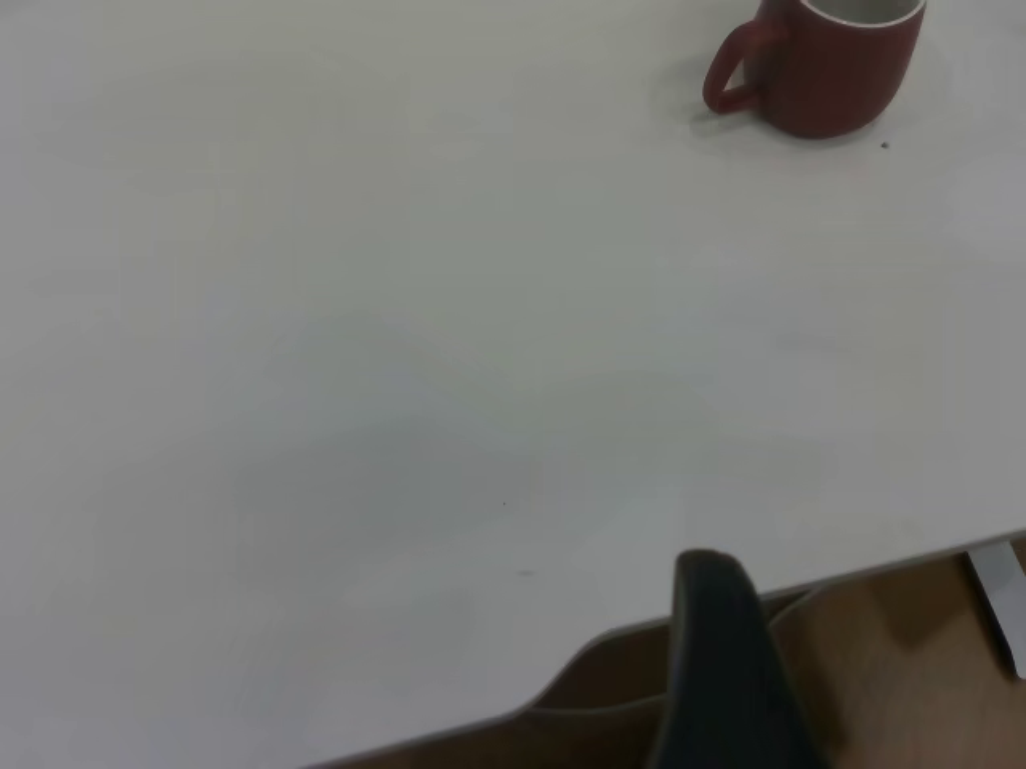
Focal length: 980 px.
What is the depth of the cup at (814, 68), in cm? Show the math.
Physical span ≈ 10.9 cm
Edge pixels: (710, 68), (906, 68)
Span in the image = 906 - 710 = 196 px
Depth = focal length · physical span / span in the image = 980 · 10.9 / 196 = 54.5 cm
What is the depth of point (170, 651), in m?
0.44
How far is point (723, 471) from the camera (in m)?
0.49
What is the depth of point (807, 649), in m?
1.27
